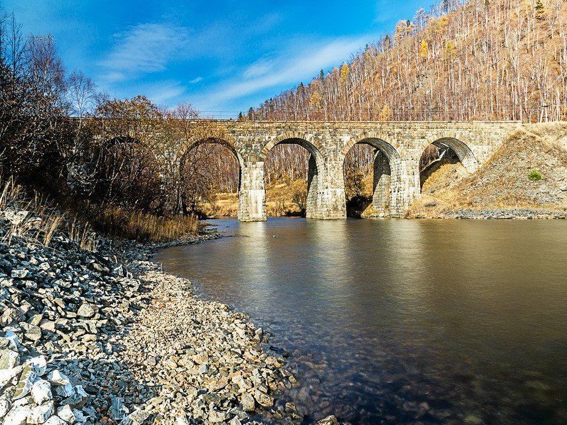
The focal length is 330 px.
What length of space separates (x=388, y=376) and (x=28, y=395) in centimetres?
359

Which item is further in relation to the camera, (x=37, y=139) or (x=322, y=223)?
(x=322, y=223)

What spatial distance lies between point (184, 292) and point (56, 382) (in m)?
4.74

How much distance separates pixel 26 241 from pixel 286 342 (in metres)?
5.47

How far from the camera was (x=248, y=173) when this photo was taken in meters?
35.7

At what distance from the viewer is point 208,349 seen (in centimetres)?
465

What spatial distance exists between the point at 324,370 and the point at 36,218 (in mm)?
7140

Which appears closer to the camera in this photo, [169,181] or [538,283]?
[538,283]

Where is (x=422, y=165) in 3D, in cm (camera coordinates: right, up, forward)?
(2300, 787, 5453)

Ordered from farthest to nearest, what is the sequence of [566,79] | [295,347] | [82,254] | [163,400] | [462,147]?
[566,79], [462,147], [82,254], [295,347], [163,400]

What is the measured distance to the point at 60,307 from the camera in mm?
4962

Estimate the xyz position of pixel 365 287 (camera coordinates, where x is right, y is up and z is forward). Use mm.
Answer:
(2077, -1877, 8338)

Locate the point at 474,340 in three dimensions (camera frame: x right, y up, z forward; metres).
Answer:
(2.88, -1.92, 4.92)

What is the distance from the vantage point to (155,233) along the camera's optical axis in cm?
1754

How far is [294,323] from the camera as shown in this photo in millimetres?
5872

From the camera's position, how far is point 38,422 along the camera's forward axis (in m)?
2.58

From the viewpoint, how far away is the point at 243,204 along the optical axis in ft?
119

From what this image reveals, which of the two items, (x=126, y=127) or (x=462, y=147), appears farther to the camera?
(x=462, y=147)

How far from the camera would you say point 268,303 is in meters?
7.11

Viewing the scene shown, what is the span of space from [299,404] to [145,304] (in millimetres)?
4161

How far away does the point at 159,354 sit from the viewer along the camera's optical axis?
444 centimetres

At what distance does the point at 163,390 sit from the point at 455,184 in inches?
1694

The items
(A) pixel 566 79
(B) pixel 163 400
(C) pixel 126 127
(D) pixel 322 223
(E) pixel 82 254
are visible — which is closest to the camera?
(B) pixel 163 400
